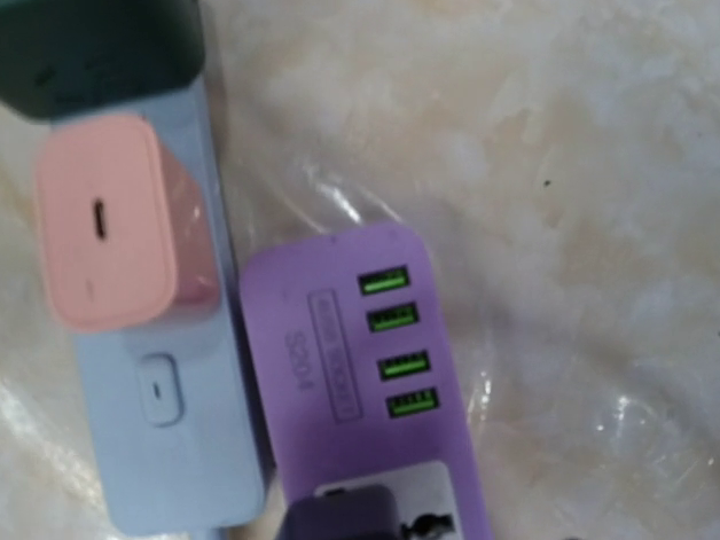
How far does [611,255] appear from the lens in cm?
17.7

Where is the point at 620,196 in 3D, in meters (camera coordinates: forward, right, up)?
(0.180, 0.085, 0.024)

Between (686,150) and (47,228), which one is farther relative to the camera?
(686,150)

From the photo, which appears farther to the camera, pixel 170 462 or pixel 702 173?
pixel 702 173

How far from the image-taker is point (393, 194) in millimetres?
179

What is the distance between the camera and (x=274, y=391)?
0.142m

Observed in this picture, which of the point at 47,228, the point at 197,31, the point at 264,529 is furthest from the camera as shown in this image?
the point at 264,529

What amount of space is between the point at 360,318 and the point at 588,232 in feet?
0.274

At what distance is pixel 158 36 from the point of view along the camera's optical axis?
12.0cm

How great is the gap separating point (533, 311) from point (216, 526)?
4.34 inches

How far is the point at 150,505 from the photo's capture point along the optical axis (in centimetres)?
14.1

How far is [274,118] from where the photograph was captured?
18.1cm

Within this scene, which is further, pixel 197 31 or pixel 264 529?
pixel 264 529

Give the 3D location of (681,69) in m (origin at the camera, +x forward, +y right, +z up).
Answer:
(0.186, 0.114, 0.071)

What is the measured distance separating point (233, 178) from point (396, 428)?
9.1 cm

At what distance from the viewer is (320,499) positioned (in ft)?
0.415

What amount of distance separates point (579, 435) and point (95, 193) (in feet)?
0.493

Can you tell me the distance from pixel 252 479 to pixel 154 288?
63mm

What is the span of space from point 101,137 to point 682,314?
17.5 centimetres

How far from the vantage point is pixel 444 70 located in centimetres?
18.4

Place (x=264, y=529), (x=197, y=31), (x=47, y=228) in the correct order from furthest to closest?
(x=264, y=529)
(x=197, y=31)
(x=47, y=228)

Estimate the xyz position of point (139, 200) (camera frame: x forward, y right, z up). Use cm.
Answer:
(10.7, -4.2, 1.3)

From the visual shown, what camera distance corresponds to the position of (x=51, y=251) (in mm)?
106
